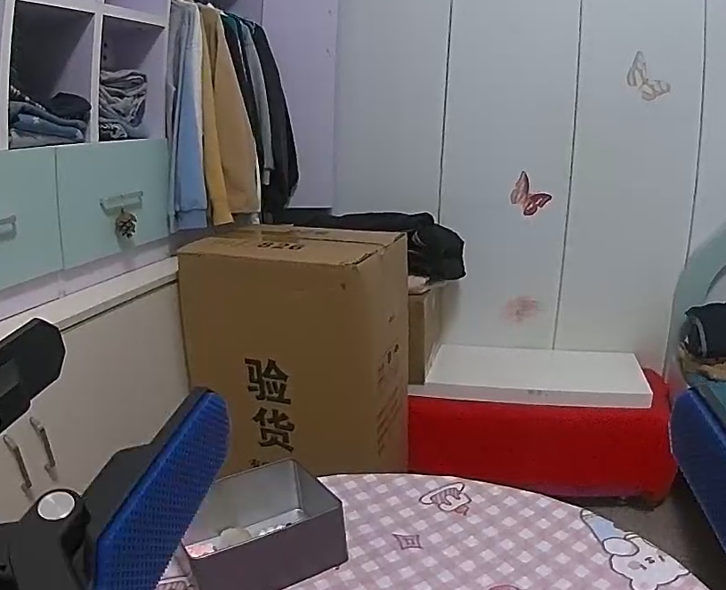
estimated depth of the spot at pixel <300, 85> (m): 1.63
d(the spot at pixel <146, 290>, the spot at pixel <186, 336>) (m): 0.16
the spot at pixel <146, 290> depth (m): 1.11
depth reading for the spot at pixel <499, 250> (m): 1.67
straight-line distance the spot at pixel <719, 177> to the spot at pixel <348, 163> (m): 1.18
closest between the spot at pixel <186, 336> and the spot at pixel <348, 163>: spot at pixel <186, 336>
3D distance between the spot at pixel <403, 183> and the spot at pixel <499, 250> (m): 0.37
